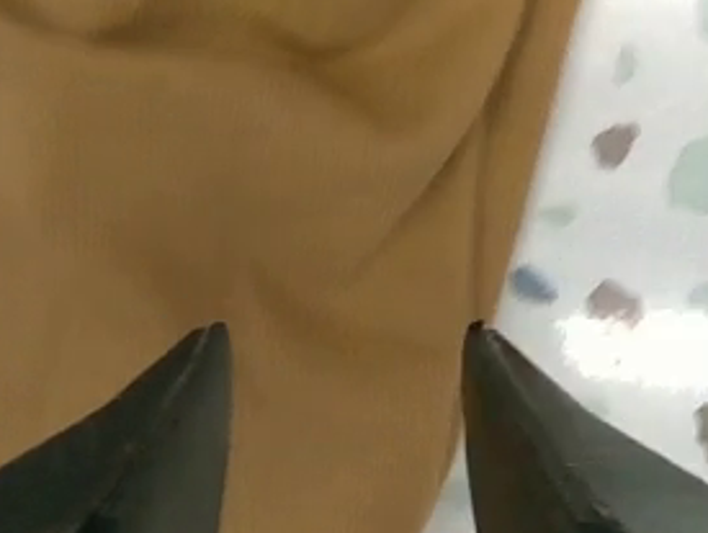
Find the real distance, not the image one, between the cloth at pixel (101,63) and point (68,127). Report lengths in centimetres. 1.5
What's the distance from my viewpoint to the cloth at pixel (101,63)? Report lengths in centimetres. 21.0
Give the 3D distance separating point (475,47) and point (608,106). Report lengths in centimetres. 3.7
Tell me how far into the scene point (554,276) sits, measured from the camera. Report lengths in centimetres. 23.8
How much distance separates the camera from point (292,451)? Report lengths in centimetres. 24.1
